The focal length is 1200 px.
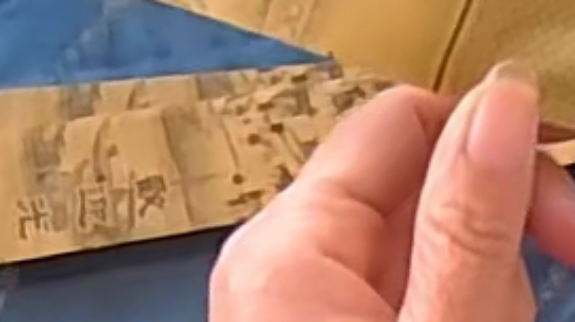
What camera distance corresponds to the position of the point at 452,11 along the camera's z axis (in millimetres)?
227

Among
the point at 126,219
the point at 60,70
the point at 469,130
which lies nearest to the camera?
the point at 469,130

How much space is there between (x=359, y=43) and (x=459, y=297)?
0.052 metres

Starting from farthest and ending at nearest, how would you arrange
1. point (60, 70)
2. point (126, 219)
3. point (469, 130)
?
point (60, 70), point (126, 219), point (469, 130)

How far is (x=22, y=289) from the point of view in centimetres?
30.8

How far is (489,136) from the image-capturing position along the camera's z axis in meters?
0.215

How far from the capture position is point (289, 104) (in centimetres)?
29.6

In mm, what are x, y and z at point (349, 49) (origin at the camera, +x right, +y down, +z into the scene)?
(12, -21, 228)

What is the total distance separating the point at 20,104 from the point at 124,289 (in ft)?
0.174

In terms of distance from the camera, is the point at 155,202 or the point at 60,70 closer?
the point at 155,202

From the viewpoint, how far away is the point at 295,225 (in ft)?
0.719

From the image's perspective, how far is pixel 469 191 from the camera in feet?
0.704

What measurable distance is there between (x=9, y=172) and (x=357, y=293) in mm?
113

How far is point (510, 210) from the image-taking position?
8.51 inches

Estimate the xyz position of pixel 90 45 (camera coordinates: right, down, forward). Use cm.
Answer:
(-5.3, -3.1, 32.2)

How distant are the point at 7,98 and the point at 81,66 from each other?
0.091 ft

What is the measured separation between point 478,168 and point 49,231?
120 mm

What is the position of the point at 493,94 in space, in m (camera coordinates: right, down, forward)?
(0.037, -0.012, 0.214)

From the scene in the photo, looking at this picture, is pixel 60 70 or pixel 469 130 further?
pixel 60 70

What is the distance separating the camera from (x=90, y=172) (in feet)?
0.966

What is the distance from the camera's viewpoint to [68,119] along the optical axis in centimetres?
29.8
